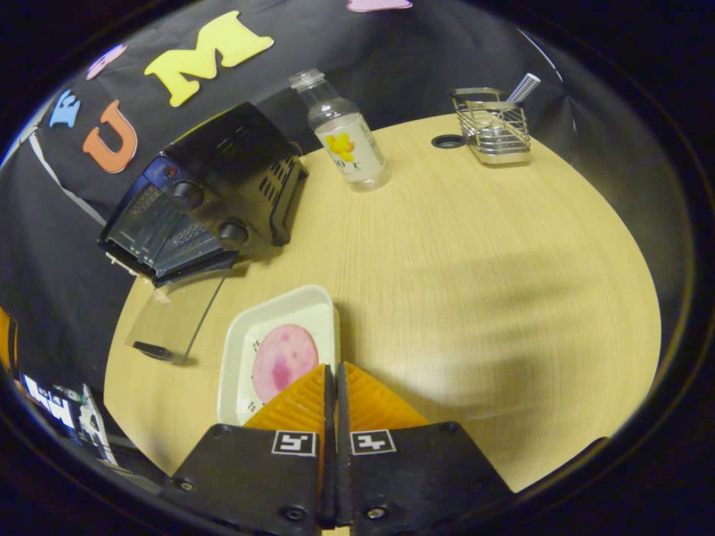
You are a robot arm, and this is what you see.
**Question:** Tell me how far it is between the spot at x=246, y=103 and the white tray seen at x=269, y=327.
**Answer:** 40.3 centimeters

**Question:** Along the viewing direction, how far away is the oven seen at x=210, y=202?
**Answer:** 21.1 centimeters

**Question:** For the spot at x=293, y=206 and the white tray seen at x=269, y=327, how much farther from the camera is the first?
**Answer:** 15.0 centimeters

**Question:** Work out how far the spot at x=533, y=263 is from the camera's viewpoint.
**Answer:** 16.5 centimeters

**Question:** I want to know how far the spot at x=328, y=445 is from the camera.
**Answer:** 6.6 centimeters

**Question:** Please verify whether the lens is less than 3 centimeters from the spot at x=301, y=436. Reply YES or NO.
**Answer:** NO

